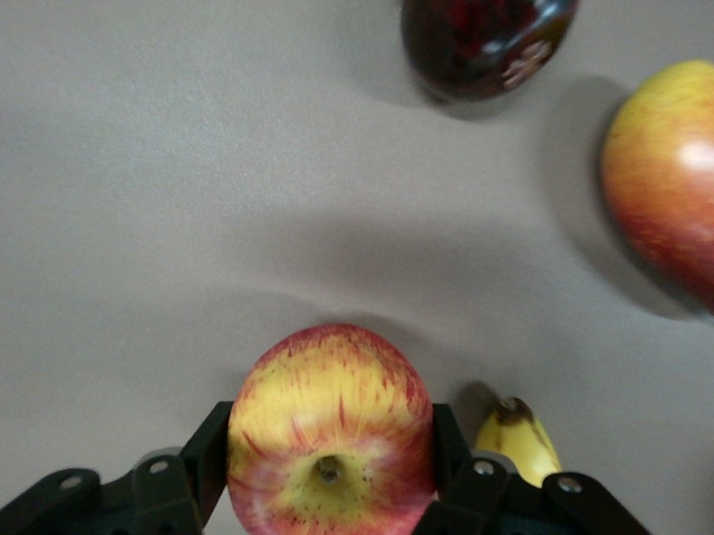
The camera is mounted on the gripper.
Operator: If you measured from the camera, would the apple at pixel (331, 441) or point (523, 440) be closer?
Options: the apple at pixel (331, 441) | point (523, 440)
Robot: the apple at pixel (331, 441)
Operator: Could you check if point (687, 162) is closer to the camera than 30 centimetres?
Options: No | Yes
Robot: Yes
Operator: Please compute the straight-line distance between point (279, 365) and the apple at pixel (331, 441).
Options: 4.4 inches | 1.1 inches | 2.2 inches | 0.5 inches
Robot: 1.1 inches
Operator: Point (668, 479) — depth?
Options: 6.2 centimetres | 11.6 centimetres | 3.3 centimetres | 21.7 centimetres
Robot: 21.7 centimetres
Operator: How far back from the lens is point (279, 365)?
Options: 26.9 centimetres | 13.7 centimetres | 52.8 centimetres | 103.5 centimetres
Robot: 13.7 centimetres
